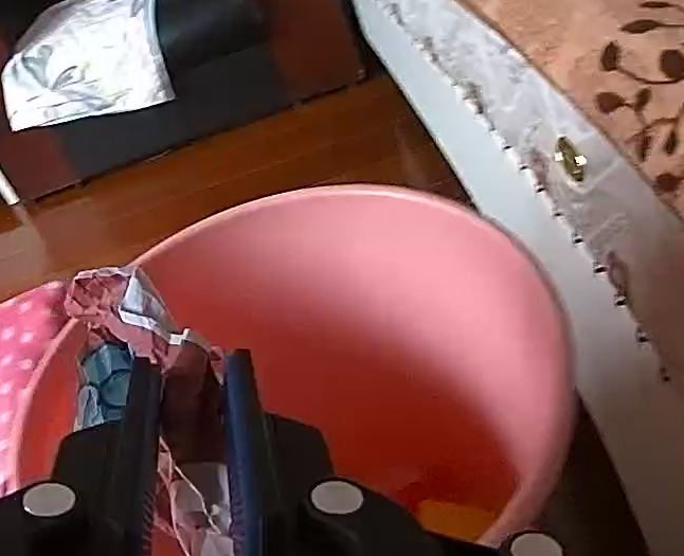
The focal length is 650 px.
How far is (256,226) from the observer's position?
326mm

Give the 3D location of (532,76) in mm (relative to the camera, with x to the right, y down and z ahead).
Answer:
(168, -163, 523)

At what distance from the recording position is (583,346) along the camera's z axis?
0.628m

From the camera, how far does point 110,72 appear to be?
4.184ft

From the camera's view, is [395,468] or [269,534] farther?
[395,468]

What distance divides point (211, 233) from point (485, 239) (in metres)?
0.137

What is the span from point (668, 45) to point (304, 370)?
30.3 cm

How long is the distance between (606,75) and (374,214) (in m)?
0.199

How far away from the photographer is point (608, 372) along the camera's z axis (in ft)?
1.866

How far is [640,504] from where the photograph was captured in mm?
547

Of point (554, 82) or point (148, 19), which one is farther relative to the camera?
point (148, 19)

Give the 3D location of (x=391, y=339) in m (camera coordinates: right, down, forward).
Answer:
(0.027, 0.033, 0.355)

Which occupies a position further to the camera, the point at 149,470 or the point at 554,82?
the point at 554,82

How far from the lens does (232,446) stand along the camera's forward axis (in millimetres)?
101

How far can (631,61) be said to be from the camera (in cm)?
37.1

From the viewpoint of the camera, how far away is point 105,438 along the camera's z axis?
9.2 cm

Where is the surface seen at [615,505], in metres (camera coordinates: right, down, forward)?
(0.302, 0.243, 0.627)

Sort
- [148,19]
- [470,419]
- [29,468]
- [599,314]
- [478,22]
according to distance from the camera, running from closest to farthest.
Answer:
[29,468]
[470,419]
[599,314]
[478,22]
[148,19]

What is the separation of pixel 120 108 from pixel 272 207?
1.149 metres

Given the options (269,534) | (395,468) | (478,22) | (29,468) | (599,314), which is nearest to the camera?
(269,534)

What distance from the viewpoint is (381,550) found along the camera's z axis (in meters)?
0.077

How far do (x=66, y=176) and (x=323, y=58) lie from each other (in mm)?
687

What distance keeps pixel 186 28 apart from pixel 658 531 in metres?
1.236
